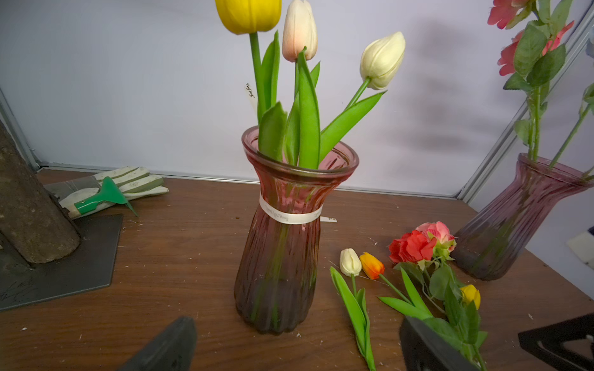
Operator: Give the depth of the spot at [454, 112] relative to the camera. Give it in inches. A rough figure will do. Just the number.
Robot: 23
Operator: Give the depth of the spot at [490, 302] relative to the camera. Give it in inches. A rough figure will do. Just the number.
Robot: 15
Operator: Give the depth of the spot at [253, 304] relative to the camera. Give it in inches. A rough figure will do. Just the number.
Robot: 9
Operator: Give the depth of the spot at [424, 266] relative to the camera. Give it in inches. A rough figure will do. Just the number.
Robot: 14
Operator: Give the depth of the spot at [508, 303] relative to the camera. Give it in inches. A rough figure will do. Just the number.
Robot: 15
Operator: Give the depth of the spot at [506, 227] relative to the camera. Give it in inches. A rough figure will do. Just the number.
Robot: 15
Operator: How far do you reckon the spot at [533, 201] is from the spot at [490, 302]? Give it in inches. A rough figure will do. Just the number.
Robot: 7
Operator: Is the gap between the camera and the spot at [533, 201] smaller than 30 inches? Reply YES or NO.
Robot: YES
